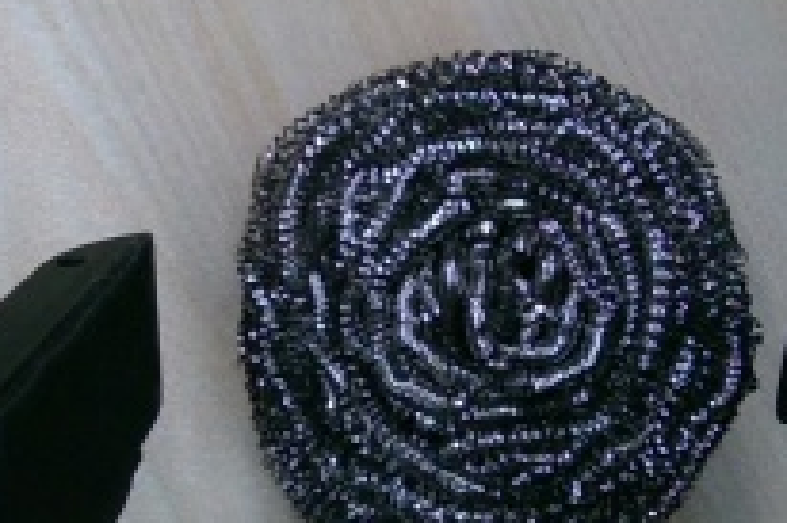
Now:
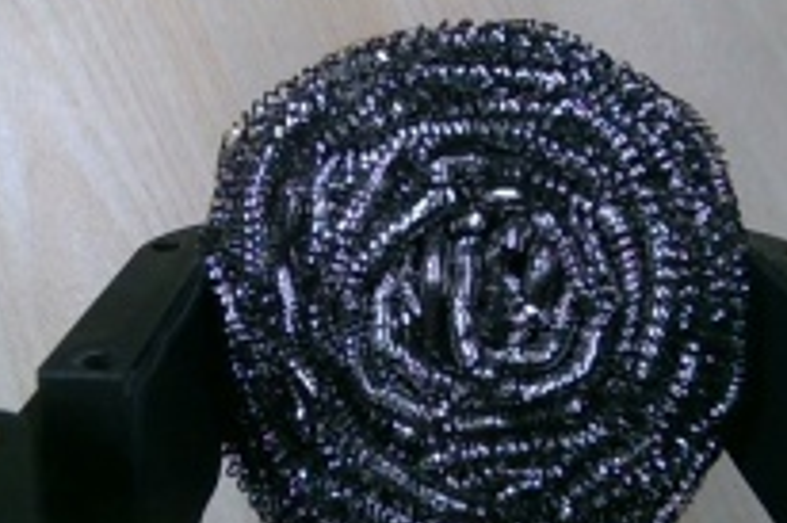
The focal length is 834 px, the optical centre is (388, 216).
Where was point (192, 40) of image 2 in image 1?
out of view
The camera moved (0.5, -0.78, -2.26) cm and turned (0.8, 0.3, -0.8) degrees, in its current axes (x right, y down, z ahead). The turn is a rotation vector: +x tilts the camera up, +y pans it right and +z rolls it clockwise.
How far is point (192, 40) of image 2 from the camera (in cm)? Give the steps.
Same point in image 1: out of view, so can't triangulate
Depth: about 15.2 cm
